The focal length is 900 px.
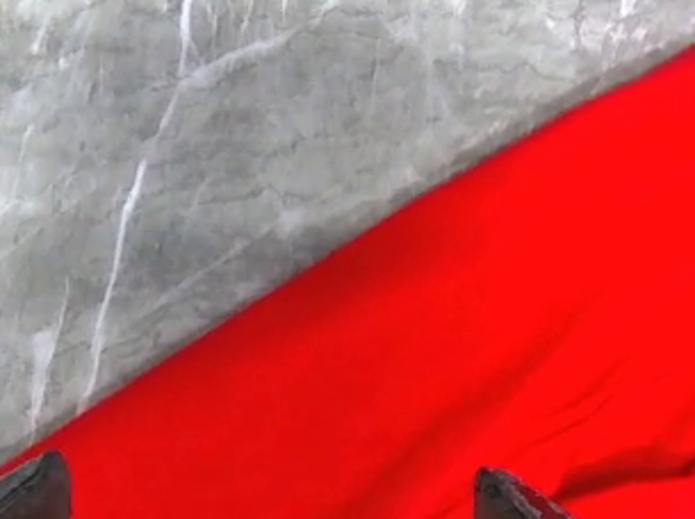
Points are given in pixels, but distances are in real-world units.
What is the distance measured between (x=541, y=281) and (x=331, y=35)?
9.3 cm

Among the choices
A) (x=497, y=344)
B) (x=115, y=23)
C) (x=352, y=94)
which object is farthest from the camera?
(x=497, y=344)

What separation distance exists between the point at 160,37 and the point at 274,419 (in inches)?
4.13

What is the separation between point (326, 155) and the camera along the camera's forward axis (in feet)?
0.797

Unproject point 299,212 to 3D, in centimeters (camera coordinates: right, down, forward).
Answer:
(-1.3, -1.2, 24.4)

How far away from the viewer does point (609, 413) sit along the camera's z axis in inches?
11.36

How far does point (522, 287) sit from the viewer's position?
0.872 ft

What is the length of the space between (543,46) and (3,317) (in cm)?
16.3

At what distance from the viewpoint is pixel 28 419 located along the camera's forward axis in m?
0.228

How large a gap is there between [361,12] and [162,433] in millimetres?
123

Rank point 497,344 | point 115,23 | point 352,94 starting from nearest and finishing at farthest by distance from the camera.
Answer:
point 115,23 < point 352,94 < point 497,344

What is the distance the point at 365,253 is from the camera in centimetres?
25.0

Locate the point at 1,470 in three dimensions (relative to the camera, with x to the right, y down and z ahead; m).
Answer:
(-0.092, 0.056, 0.228)

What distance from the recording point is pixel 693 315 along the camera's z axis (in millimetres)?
290

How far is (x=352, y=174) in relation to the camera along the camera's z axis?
24.6 cm

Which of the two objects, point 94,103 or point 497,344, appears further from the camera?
point 497,344

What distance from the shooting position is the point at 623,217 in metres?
0.272

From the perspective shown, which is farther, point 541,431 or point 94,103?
point 541,431

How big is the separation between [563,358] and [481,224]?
0.174 ft

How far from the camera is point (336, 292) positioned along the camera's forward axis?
0.249 m

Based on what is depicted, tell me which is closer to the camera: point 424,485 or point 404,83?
point 404,83

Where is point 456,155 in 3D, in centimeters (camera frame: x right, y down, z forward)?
(3.0, -2.8, 25.6)

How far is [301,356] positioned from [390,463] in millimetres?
45
